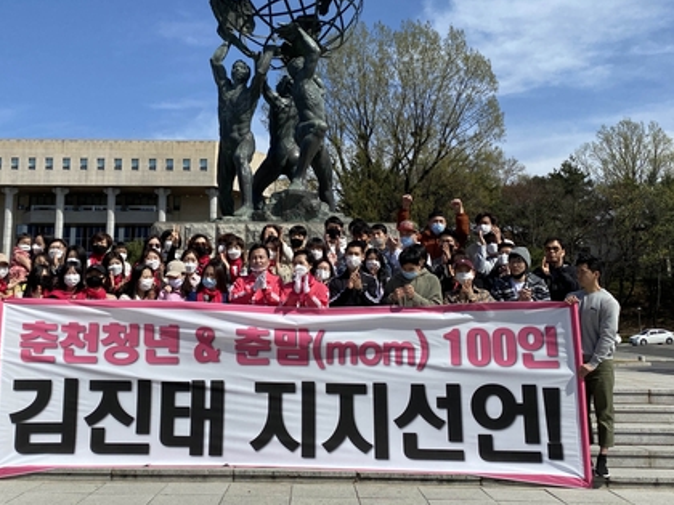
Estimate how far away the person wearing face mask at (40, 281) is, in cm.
674.6
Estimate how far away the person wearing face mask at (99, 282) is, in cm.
653.5
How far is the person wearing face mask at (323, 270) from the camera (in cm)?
713.3
